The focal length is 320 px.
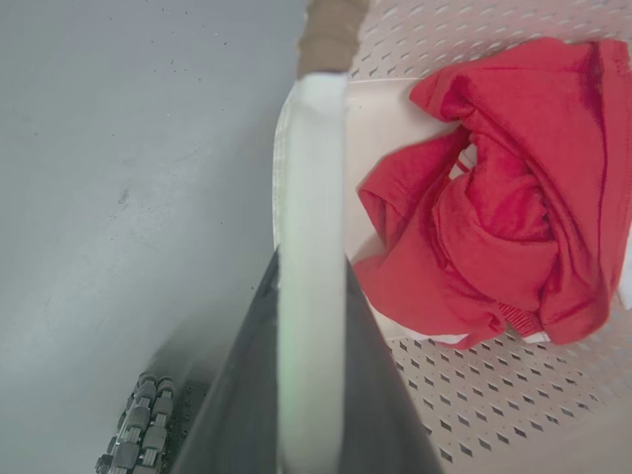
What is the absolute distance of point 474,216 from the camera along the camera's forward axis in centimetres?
19.6

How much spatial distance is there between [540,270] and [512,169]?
6.9 centimetres

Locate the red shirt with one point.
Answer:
(509, 191)

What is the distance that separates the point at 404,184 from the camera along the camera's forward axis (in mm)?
237

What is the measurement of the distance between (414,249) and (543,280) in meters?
0.085

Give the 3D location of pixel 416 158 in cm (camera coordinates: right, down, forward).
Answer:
(7.4, -5.8, 23.6)

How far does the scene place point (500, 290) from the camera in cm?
21.1

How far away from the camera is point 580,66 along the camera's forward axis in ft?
0.620

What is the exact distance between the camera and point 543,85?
189mm

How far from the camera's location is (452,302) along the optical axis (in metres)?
0.225

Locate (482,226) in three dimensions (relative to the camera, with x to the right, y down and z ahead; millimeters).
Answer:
(103, -7, 198)

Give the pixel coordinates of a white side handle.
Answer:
[312, 164]

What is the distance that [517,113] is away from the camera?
0.604 ft

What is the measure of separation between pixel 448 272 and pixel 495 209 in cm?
5.2

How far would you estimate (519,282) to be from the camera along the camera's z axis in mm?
209
